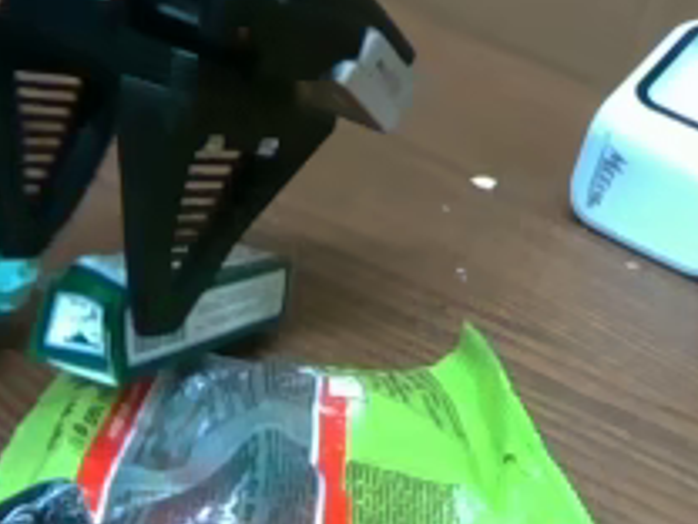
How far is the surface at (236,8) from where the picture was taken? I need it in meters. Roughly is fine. 0.27 m
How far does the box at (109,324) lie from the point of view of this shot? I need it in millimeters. 335 mm
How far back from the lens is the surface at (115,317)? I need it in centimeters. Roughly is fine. 34 cm
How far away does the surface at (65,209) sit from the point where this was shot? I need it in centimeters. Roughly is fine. 36 cm
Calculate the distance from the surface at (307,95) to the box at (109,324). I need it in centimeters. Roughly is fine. 9 cm
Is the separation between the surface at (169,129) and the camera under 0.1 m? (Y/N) N
